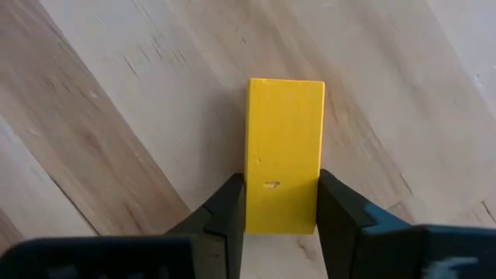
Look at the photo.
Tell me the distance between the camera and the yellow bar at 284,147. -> 9cm.
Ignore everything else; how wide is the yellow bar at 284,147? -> 3cm.
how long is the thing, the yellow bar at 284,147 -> 6cm.
